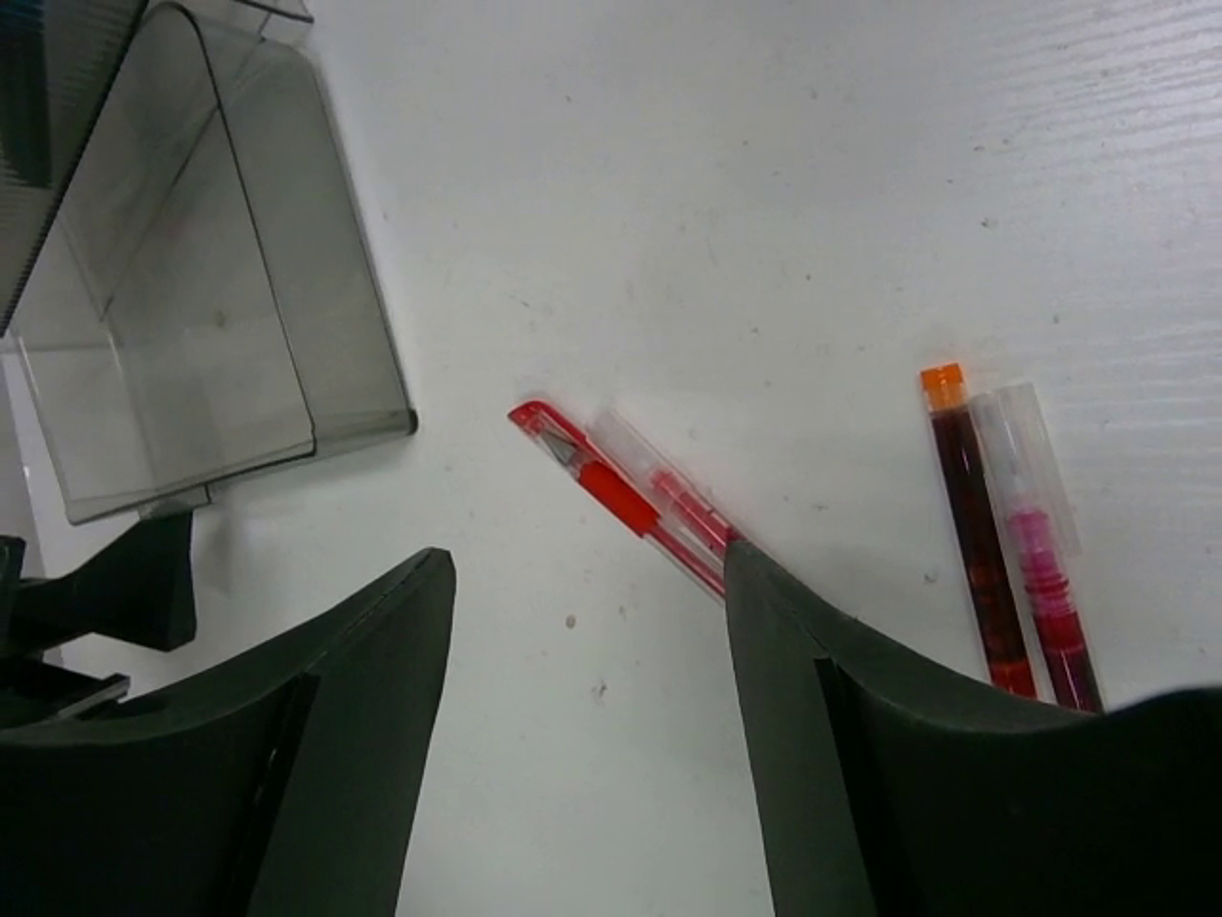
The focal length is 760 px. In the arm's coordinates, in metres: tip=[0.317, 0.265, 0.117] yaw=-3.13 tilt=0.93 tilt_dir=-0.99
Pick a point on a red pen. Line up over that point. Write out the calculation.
Red pen: pixel (537, 419)
Where the gripper would land: (777, 494)
Error right in the image ≈ -0.085 m
Error up in the image ≈ 0.020 m
Image right, in the arm's axes = (cos(yaw), sin(yaw)) = (cos(-3.13), sin(-3.13)) = (-1.000, -0.012)
Image up, in the arm's axes = (-sin(yaw), cos(yaw)) = (0.012, -1.000)
Move = error right · image right + error up · image up = -0.085 · (-1.000, -0.012) + 0.020 · (0.012, -1.000) = (0.085, -0.019) m
Target = tip + move = (0.317, 0.265) + (0.085, -0.019) = (0.402, 0.246) m
Distance to move = √(0.085² + (-0.019)²) = 0.087 m
Lined up already (within 0.02 m)? 0.087 ≥ 0.02, so no
